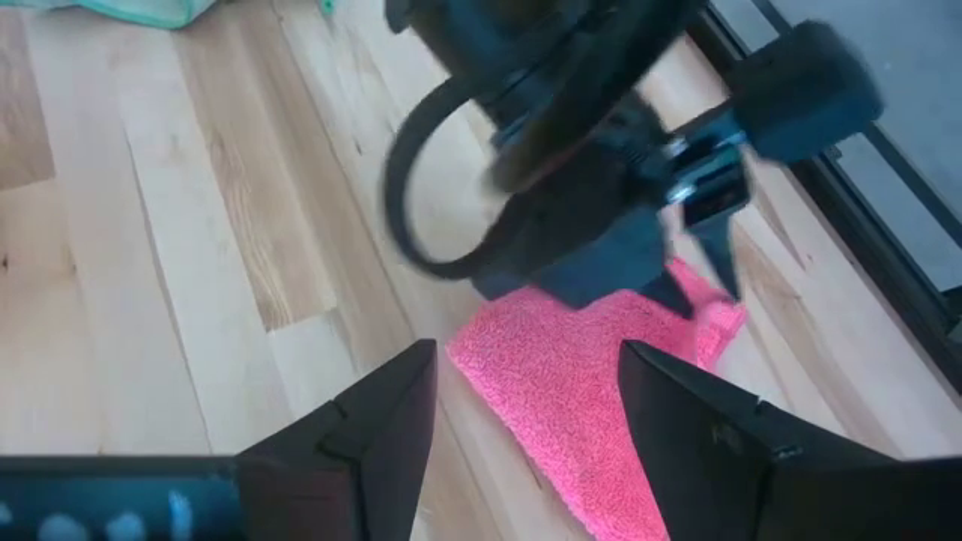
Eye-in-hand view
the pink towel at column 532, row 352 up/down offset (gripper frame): 94 mm down.
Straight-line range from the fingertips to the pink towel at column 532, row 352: 193 mm.
